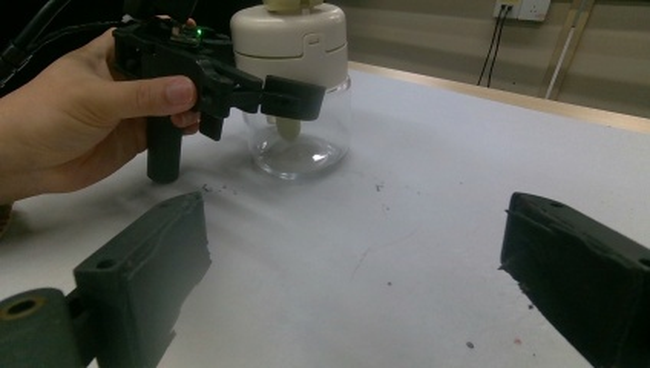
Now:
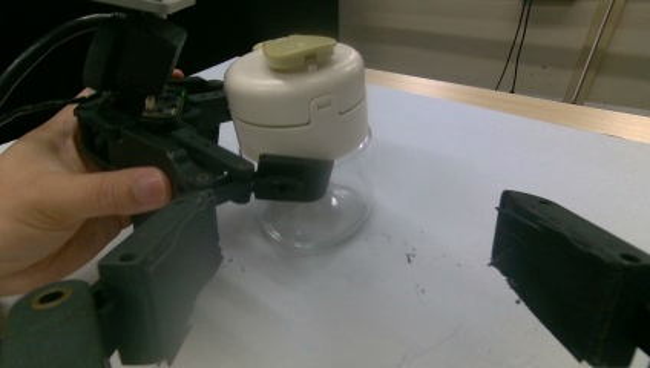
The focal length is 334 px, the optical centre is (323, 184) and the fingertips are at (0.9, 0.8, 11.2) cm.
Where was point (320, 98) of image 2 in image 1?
[311, 35]
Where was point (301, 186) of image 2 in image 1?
[299, 102]
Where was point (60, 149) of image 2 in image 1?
[96, 66]
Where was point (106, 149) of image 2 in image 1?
[139, 65]
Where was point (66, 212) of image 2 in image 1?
[107, 109]
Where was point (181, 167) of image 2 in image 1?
[208, 72]
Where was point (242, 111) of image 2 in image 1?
[246, 44]
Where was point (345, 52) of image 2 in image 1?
[331, 7]
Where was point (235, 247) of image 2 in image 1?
[228, 178]
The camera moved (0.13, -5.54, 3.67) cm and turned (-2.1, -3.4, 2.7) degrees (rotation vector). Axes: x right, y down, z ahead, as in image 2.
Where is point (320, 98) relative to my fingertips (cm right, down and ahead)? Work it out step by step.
Same point in image 1: (311, 35)
Lens distortion: small
Corrected for the turn = (311, 35) rotated by (2.1, 3.4, -2.7) degrees = (323, 21)
Shift in y = 21 − 98 = -77 px
Pixels from centre = 21 − 184 = -163 px
Depth = (focal length × move down − pixels from centre × move ahead) / shift = (334 × (-5.54) − (-163) × 3.67) / (-77) = (-1850.36 − (-598.21)) / (-77) = -1252.15 / (-77) = 16.3 cm
Right of the camera = (x − centre x) × depth / focal length = (320 − 323) × 16.3 / 334 = -0.1 cm
Down from the camera = (y − centre y) × depth / focal length = (98 − 184) × 16.3 / 334 = -4.2 cm
Offset = (right, down, depth) − fingertips = (-0.1, -4.2, 16.3) − (0.9, 0.8, 11.2) = (-1.0, -5.0, 5.1) cm
Between the fingers? no
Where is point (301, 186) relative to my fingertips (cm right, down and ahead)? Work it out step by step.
Same point in image 1: (299, 102)
Lens distortion: small
Corrected for the turn = (299, 102) rotated by (2.1, 3.4, -2.7) degrees = (315, 90)
Shift in y = 90 − 186 = -96 px
Pixels from centre = 90 − 184 = -94 px
Depth = (focal length × move down − pixels from centre × move ahead) / shift = (334 × (-5.54) − (-94) × 3.67) / (-96) = (-1850.36 − (-344.98)) / (-96) = -1505.38 / (-96) = 15.7 cm
Right of the camera = (x − centre x) × depth / focal length = (301 − 323) × 15.7 / 334 = -1.0 cm
Down from the camera = (y − centre y) × depth / focal length = (186 − 184) × 15.7 / 334 = 0.1 cm
Offset = (right, down, depth) − fingertips = (-1.0, 0.1, 15.7) − (0.9, 0.8, 11.2) = (-1.9, -0.7, 4.5) cm
Between the fingers? no
